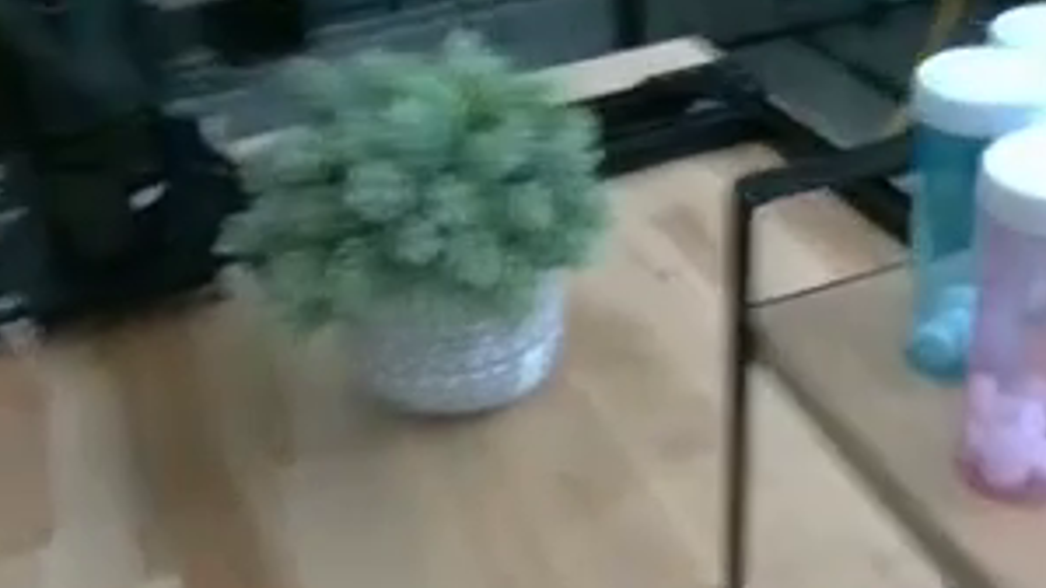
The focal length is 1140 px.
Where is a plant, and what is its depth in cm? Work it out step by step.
Location: (432, 197)
Opposite edges: (254, 191), (596, 166)
Size in pixels = √((596 - 254)² + (191 - 166)²) = 343 px
Physical size ≈ 13.1 cm
Distance = focal length × physical size / size in pixels = 1140 × 13.1 / 343 = 43.5 cm
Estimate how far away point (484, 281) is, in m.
0.410
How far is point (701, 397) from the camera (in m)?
0.486
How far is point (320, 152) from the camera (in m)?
0.416
